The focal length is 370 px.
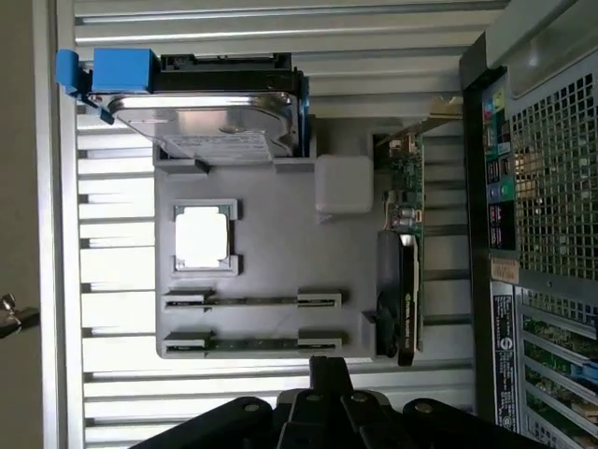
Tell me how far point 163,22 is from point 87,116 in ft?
0.361

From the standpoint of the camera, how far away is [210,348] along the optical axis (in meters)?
0.300

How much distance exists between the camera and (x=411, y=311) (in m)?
0.244

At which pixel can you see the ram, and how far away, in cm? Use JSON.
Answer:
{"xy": [251, 345], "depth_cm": 30.6}

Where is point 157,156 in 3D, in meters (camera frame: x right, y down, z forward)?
(-0.108, -0.056, 0.283)

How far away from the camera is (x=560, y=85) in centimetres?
21.7

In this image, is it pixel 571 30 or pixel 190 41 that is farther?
pixel 190 41

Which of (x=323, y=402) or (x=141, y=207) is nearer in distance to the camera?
(x=323, y=402)

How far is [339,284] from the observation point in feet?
1.040

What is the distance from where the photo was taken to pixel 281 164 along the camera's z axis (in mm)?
286

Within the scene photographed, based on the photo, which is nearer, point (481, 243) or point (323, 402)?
point (323, 402)

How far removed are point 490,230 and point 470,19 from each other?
190 mm

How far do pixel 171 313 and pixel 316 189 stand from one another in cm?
20.2

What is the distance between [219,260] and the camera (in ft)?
1.007

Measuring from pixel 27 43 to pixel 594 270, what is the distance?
0.496m

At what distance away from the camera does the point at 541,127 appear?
0.235m

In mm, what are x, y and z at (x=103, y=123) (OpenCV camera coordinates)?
(-176, -96, 330)

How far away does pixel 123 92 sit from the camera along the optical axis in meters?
0.169
